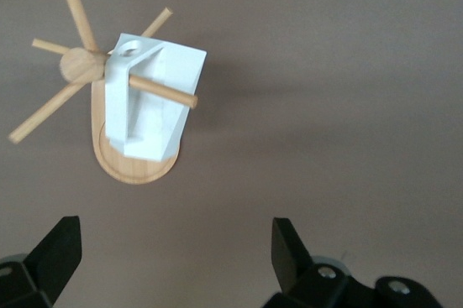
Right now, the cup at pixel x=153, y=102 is 13.0cm from the gripper tips.
